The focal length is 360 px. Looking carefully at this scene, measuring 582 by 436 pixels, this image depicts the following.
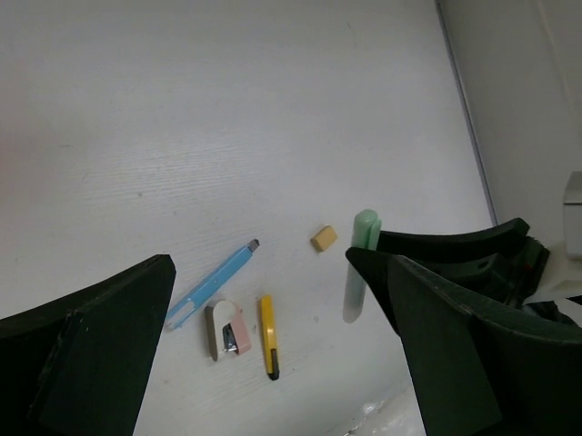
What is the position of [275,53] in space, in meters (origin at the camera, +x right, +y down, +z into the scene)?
(-0.026, -0.237, 0.493)

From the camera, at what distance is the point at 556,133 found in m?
0.672

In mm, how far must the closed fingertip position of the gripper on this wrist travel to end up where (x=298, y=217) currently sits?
330

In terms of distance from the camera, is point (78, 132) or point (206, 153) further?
point (206, 153)

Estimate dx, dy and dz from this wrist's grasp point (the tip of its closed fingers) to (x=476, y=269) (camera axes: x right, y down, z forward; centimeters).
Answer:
(11.7, 1.2, 6.5)

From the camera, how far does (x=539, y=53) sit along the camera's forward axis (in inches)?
26.25

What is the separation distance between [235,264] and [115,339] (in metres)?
0.313

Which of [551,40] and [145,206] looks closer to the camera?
[145,206]

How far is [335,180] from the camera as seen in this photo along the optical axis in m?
0.521

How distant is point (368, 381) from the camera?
1.660ft

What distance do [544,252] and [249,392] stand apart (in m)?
0.335

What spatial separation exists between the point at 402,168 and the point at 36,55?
20.06 inches

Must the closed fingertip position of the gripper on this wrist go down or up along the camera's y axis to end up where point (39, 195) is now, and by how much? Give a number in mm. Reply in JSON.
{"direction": "up", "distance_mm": 42}

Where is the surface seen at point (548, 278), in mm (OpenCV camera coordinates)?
(147, 32, 203)

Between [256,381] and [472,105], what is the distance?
72.4 cm

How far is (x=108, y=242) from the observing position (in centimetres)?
35.6

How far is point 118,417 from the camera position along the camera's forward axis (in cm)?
10.3

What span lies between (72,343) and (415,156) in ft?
2.035

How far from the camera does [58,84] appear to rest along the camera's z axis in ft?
1.146

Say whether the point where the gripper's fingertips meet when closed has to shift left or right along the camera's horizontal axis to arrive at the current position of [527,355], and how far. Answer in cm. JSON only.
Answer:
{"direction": "right", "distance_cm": 4.6}

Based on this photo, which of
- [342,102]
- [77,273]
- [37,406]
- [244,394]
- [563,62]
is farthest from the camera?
[563,62]

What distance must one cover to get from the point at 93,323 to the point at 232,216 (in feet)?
1.119

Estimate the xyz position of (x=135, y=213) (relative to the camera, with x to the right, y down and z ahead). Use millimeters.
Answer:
(-166, -10, 372)

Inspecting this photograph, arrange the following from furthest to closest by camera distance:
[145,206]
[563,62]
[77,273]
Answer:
1. [563,62]
2. [145,206]
3. [77,273]

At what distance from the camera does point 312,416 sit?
45.1 centimetres

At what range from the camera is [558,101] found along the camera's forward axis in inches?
25.89

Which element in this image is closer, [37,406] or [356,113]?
[37,406]
